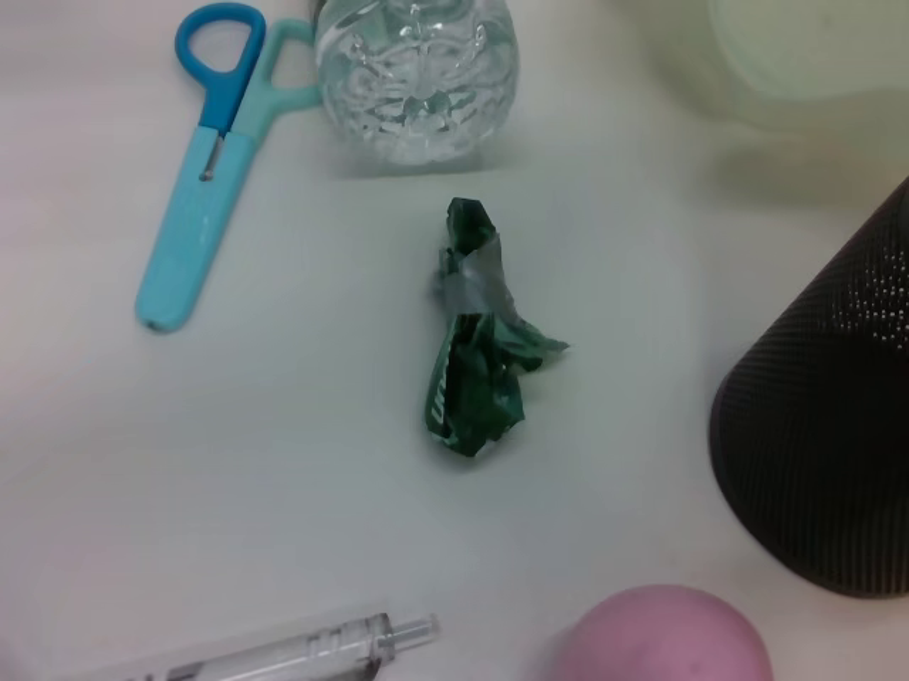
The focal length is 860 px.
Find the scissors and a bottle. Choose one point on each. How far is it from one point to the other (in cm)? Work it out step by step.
Scissors: pixel (242, 107), depth ~ 27.4 cm
Bottle: pixel (418, 74), depth ~ 24.1 cm
Gap across the image ~ 5.7 cm
Depth gap = 27.4 - 24.1 = 3.3 cm
Total distance = sqrt(gap across the image**2 + depth gap**2) = sqrt(5.7**2 + 3.3**2) = 6.6 cm
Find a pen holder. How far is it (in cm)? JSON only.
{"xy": [810, 424], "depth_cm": 19.9}
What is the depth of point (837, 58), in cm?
32.7
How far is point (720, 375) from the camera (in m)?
0.257
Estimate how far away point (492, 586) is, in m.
0.217
